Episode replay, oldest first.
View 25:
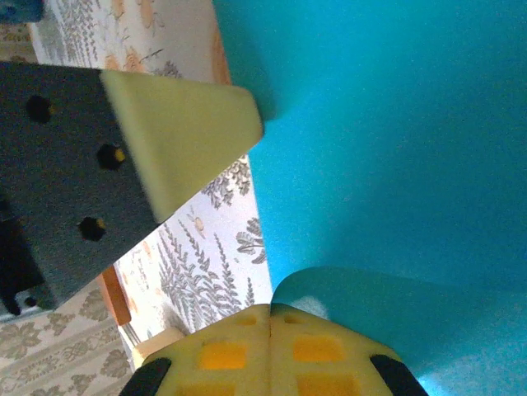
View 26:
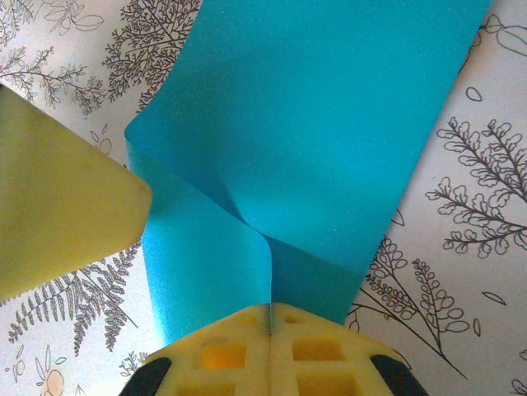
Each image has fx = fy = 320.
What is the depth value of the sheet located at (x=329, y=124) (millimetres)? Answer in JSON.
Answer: {"answer_mm": 97}
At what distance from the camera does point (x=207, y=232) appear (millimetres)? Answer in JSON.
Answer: {"answer_mm": 109}
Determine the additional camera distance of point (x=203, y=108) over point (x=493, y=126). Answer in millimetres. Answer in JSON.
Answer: {"answer_mm": 38}
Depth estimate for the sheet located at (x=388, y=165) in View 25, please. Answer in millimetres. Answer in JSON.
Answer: {"answer_mm": 73}
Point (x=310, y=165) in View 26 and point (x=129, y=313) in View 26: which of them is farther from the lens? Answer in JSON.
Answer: {"answer": "point (x=129, y=313) in View 26"}
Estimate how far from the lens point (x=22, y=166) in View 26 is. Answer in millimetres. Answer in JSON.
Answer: {"answer_mm": 50}
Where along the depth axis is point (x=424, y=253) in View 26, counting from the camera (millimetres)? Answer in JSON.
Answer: {"answer_mm": 82}
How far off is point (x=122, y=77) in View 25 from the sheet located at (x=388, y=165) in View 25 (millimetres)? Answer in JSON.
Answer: {"answer_mm": 61}
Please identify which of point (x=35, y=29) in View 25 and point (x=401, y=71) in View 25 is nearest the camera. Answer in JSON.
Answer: {"answer": "point (x=401, y=71) in View 25"}
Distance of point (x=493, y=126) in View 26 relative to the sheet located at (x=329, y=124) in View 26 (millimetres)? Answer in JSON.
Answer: {"answer_mm": 42}
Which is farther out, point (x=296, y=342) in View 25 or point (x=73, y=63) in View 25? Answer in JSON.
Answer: {"answer": "point (x=73, y=63) in View 25"}
